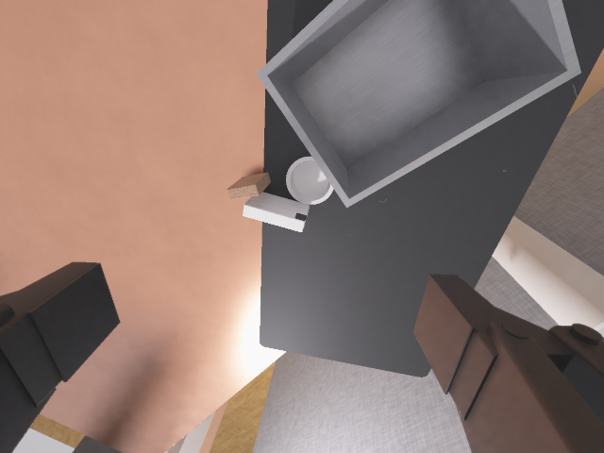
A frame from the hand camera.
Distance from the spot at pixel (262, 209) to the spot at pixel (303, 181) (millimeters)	63 mm
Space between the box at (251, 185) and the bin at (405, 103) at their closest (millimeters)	75 mm
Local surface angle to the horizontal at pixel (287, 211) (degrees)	89°
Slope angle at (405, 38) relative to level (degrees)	0°
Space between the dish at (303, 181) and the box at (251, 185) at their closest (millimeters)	22 mm
